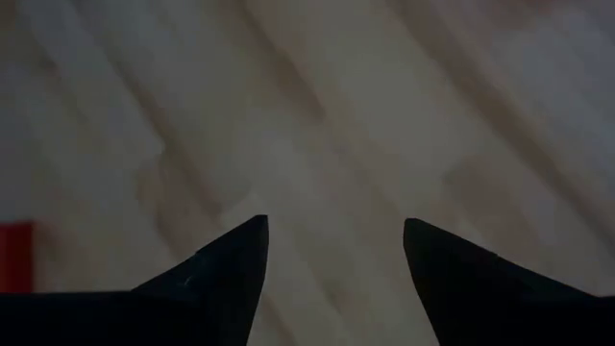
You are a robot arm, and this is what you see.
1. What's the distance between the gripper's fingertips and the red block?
The red block is 309 mm away.
